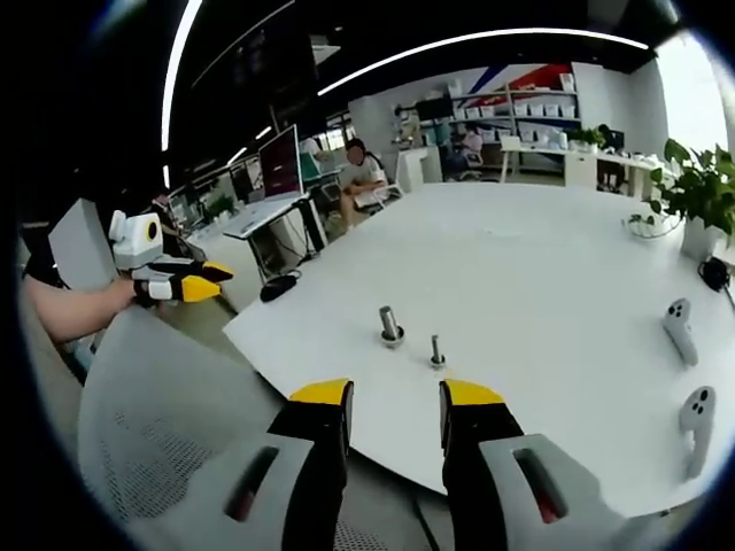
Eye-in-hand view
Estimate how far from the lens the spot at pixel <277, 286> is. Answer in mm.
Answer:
The camera is 597 mm from the spot at pixel <277, 286>.
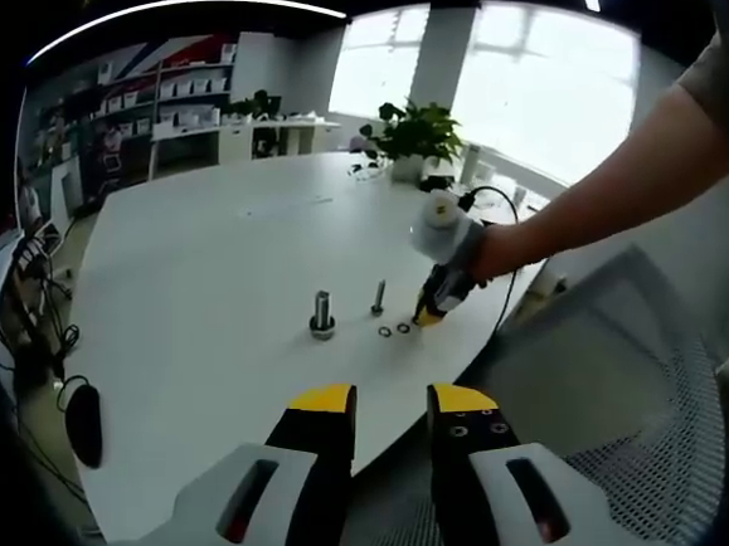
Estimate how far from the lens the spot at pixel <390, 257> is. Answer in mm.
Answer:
The camera is 555 mm from the spot at pixel <390, 257>.
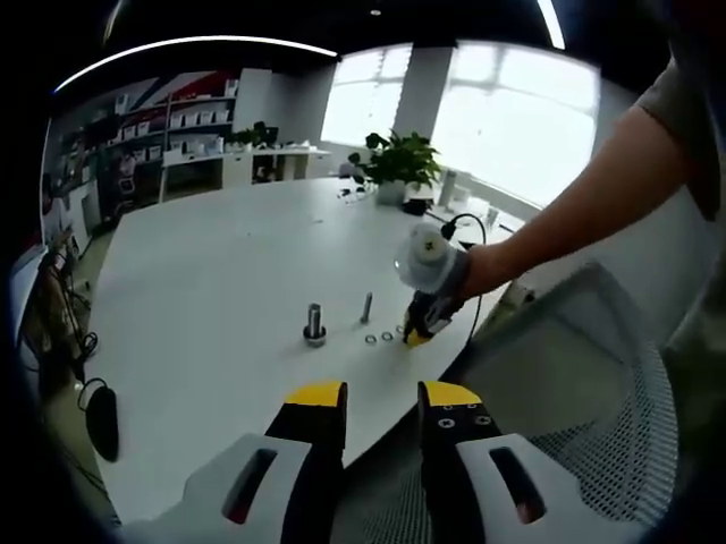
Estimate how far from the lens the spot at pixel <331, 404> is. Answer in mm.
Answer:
The camera is 88 mm from the spot at pixel <331, 404>.
